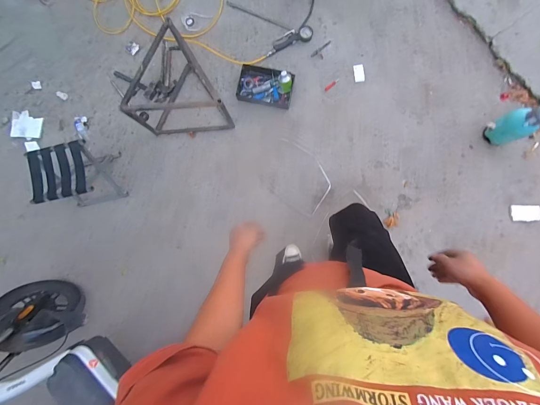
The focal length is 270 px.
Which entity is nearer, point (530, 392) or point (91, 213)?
point (530, 392)

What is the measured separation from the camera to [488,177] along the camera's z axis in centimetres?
139.2

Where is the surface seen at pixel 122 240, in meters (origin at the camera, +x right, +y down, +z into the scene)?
(-0.829, 0.215, 1.490)

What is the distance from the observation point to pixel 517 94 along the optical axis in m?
1.408

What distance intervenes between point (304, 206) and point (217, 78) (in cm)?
86.2

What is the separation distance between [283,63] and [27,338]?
69.89 inches

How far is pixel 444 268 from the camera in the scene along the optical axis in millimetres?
548

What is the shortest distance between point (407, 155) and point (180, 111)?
49.72 inches

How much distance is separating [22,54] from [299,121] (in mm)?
1559

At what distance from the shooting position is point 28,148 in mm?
1467

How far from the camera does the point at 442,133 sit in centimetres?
142.7

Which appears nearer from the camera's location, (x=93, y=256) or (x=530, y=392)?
(x=530, y=392)

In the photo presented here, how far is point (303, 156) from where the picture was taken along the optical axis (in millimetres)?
1422

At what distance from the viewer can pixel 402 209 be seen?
4.581 ft

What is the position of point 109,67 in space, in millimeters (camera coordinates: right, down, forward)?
(-890, -747, 1468)

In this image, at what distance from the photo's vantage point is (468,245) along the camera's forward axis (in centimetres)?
137.9

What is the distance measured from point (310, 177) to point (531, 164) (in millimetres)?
1165

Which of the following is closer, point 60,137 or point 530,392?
point 530,392

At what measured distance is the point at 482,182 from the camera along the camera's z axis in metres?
1.392

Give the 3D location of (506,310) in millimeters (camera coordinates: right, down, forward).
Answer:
(378, 173, 424)

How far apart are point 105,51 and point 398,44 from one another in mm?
1604
